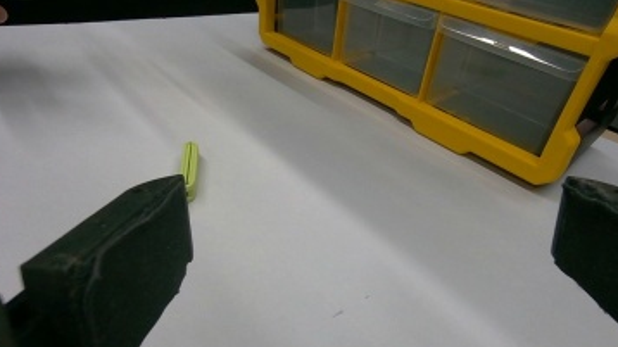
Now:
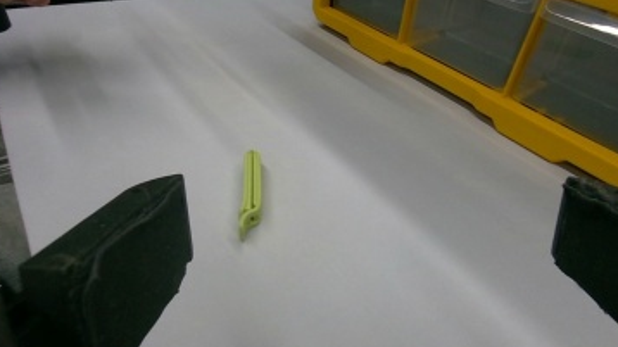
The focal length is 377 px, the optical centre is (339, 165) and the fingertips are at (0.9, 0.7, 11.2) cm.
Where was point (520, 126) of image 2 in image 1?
[433, 125]
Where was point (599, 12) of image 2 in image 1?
[481, 27]
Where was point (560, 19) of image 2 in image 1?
[452, 33]
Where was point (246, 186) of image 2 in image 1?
[182, 169]
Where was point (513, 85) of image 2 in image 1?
[426, 91]
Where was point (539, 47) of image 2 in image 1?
[443, 58]
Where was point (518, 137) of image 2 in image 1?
[432, 134]
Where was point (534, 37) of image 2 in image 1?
[437, 49]
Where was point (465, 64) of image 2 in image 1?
[389, 77]
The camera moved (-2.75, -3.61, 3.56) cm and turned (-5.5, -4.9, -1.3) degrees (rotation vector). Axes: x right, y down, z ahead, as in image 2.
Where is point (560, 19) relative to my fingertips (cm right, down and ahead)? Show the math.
Same point in image 1: (452, 33)
Lens distortion: small
Without the rotation = (452, 33) rotated by (5.5, 4.9, 1.3) degrees = (497, -11)
Disparity in x = 497 - 560 = -63 px
Pixels from centre = 497 - 339 = 158 px
Depth = (focal length × move right - pixels from centre × move ahead) / disparity = (377 × (-2.75) - 158 × 3.56) / (-63) = (-1036.75 - 562.48) / (-63) = -1599.23 / (-63) = 25.4 cm
Right of the camera = (x - centre x) × depth / focal length = (560 - 339) × 25.4 / 377 = 14.9 cm
Down from the camera = (y - centre y) × depth / focal length = (19 - 165) × 25.4 / 377 = -9.8 cm
From the fingertips = (right, down, depth) - fingertips = (14.9, -9.8, 25.4) - (0.9, 0.7, 11.2) = (14.0, -10.5, 14.2) cm
If I closed now, would that point be between the fingertips? no
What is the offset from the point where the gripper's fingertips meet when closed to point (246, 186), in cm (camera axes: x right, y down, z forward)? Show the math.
Same point in image 1: (182, 169)
Lens distortion: small
Without the rotation = (182, 169) rotated by (5.5, 4.9, 1.3) degrees = (218, 130)
Disparity in y = 130 - 186 = -56 px
Pixels from centre = 130 - 165 = -35 px
Depth = (focal length × move down - pixels from centre × move ahead) / disparity = (377 × (-3.61) - (-35) × 3.56) / (-56) = (-1360.97 - (-124.6)) / (-56) = -1236.37 / (-56) = 22.1 cm
Right of the camera = (x - centre x) × depth / focal length = (246 - 339) × 22.1 / 377 = -5.5 cm
Down from the camera = (y - centre y) × depth / focal length = (186 - 165) × 22.1 / 377 = 1.2 cm
From the fingertips = (right, down, depth) - fingertips = (-5.5, 1.2, 22.1) - (0.9, 0.7, 11.2) = (-6.4, 0.5, 10.9) cm
If I closed now, would that point be between the fingertips? no
